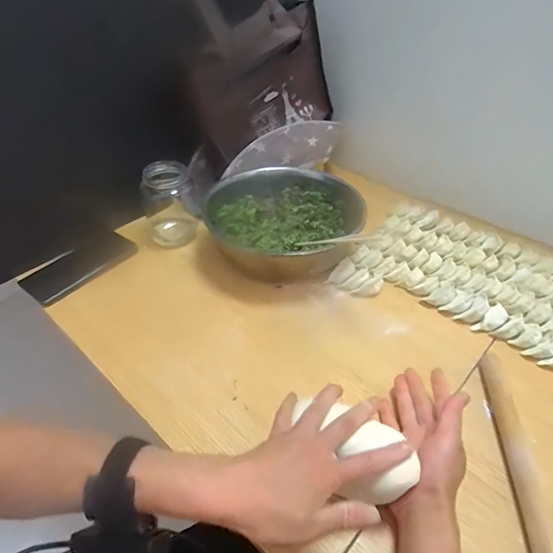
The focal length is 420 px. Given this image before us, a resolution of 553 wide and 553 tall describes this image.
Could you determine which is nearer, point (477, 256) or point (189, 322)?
point (189, 322)

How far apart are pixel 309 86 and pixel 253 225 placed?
0.285 metres

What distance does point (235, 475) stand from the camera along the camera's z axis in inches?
12.42

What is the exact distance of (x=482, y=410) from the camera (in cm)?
46.4

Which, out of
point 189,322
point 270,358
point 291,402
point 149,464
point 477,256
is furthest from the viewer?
point 477,256

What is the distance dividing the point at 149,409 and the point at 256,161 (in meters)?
0.437

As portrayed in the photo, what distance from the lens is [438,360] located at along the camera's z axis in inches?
20.45

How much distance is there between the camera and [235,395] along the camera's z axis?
48.2 centimetres

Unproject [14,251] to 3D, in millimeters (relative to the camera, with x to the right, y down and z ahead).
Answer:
(-539, -51, 859)

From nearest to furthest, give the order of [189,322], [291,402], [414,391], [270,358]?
1. [291,402]
2. [414,391]
3. [270,358]
4. [189,322]

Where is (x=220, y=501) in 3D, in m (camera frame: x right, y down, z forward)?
(-0.041, 0.164, 0.306)

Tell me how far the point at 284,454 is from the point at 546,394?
0.338 m

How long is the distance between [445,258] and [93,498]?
1.837 ft

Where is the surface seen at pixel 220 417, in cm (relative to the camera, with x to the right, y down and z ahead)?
(-6.1, 15.5, 46.0)

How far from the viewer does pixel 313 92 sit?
2.461 feet

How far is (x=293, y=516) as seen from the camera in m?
0.308

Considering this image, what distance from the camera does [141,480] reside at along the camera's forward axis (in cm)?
30.0

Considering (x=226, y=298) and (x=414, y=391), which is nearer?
(x=414, y=391)

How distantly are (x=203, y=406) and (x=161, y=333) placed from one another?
0.445 feet

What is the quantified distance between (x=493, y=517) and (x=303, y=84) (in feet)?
2.226

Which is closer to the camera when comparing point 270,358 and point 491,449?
point 491,449

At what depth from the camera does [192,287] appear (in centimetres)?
62.8

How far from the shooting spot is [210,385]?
495mm
